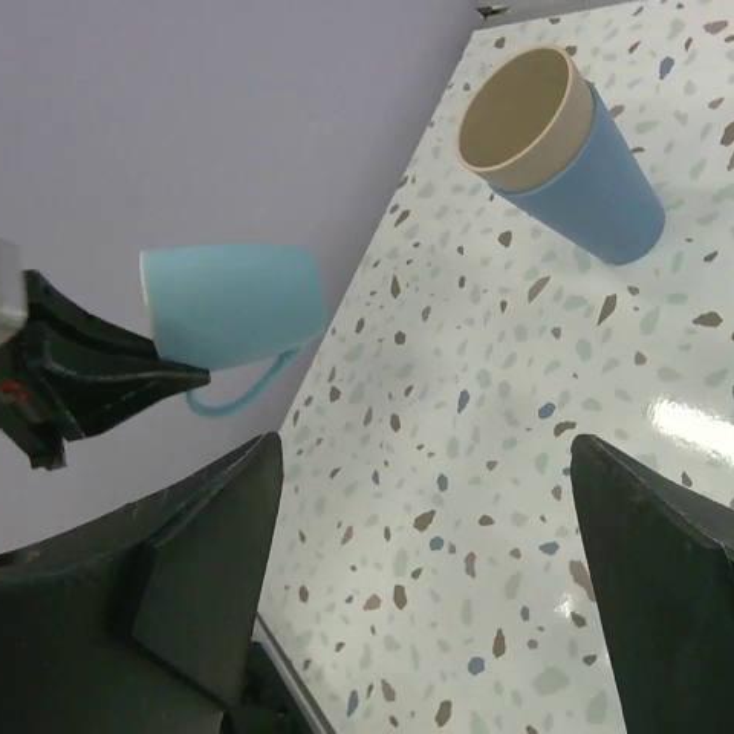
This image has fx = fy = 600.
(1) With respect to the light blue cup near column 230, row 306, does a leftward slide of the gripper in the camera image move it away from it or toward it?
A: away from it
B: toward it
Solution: B: toward it
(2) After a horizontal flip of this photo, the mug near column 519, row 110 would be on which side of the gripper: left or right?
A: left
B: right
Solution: A: left
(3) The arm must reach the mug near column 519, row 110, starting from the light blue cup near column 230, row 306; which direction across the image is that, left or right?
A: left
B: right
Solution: B: right
